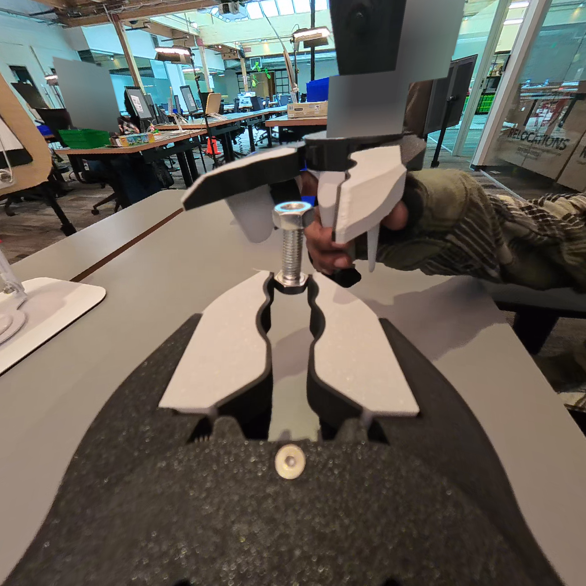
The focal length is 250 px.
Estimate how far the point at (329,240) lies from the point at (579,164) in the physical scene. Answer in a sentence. It's about 3.45 m.
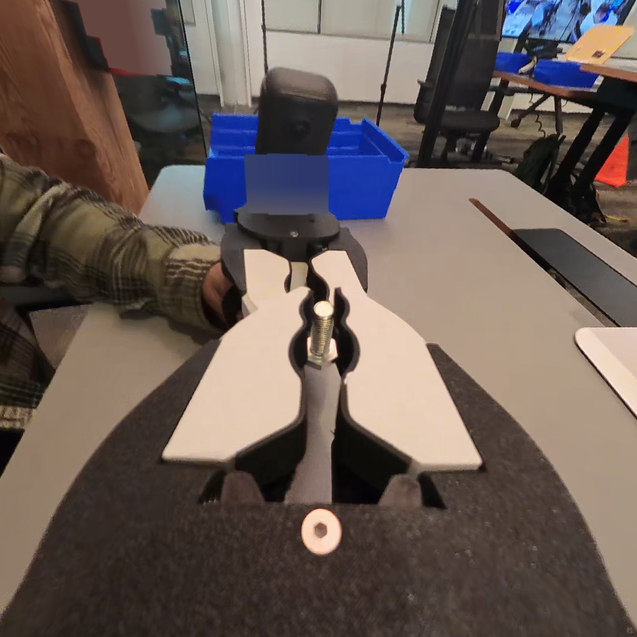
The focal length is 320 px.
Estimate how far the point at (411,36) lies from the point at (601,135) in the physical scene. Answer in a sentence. It's about 2.74 m.
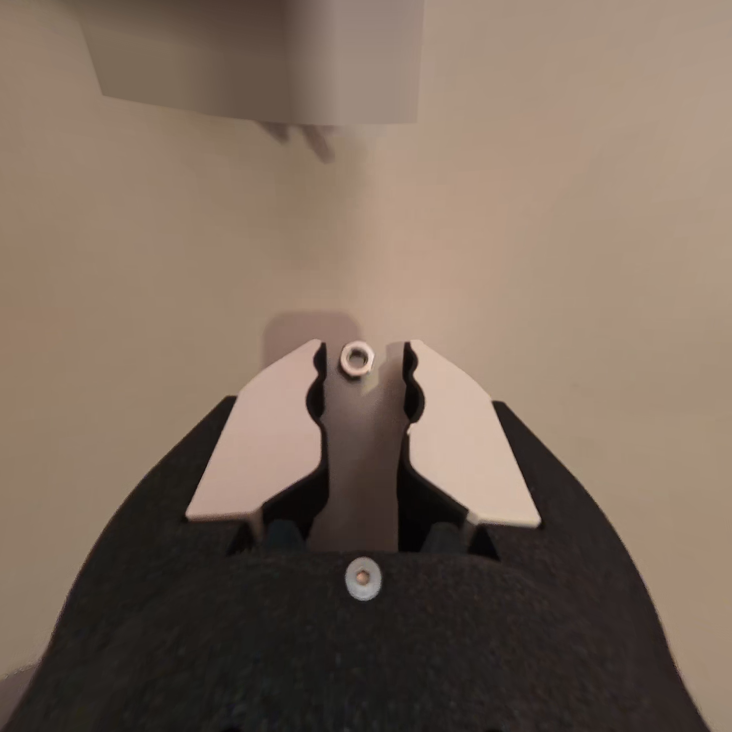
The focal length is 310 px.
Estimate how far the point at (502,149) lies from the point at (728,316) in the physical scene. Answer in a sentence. It's about 0.16 m.
